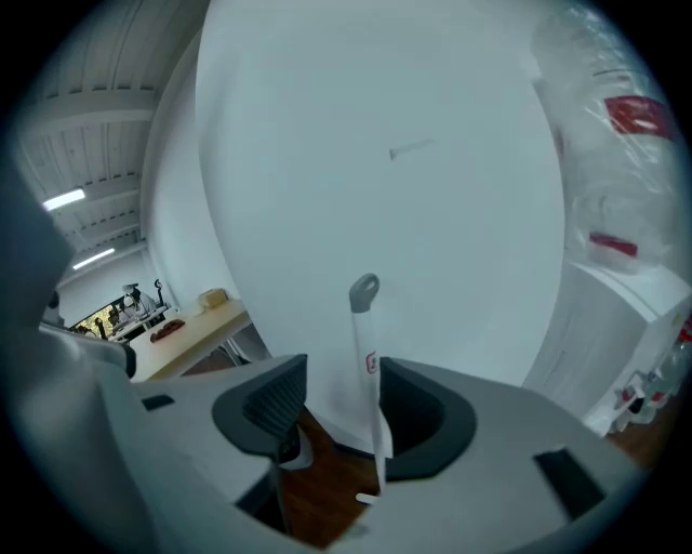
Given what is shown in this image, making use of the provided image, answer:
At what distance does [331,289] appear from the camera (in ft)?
0.706

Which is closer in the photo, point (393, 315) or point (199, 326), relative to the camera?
point (393, 315)

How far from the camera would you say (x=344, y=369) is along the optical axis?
0.896 ft

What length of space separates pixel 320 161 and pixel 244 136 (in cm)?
15.7

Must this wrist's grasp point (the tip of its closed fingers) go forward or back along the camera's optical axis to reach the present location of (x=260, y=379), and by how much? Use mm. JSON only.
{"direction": "back", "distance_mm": 49}

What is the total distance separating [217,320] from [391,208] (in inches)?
32.99

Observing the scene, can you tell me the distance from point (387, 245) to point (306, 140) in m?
0.153

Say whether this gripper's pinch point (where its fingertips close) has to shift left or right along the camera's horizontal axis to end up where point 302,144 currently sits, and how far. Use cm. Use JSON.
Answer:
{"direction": "left", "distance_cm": 4.4}

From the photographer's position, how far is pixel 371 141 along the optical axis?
5.17 inches

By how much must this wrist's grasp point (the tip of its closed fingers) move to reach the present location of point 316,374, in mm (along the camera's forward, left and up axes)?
(218, 59, -165)

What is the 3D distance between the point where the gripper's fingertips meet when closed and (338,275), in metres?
0.110

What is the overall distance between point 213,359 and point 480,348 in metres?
2.340

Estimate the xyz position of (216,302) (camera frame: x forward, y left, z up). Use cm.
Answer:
(86.3, 81.1, -16.5)

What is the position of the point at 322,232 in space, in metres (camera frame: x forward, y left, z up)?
(0.189, 0.028, 0.052)

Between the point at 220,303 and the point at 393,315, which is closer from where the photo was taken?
the point at 393,315

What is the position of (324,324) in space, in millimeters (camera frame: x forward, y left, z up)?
(246, 33, -75)

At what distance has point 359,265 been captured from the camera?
0.608 ft

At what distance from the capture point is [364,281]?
7.08 inches

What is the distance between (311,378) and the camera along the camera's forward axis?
34.0 cm

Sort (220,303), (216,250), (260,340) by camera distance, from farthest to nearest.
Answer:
(260,340), (220,303), (216,250)

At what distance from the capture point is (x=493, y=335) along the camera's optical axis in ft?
0.480

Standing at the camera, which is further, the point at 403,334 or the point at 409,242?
the point at 403,334

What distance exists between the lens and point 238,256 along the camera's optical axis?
0.284 metres

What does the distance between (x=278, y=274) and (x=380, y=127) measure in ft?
0.771

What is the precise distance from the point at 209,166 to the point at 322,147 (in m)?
0.277

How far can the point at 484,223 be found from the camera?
0.118 metres

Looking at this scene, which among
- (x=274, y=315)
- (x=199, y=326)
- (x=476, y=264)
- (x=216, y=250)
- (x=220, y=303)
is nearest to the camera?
(x=476, y=264)
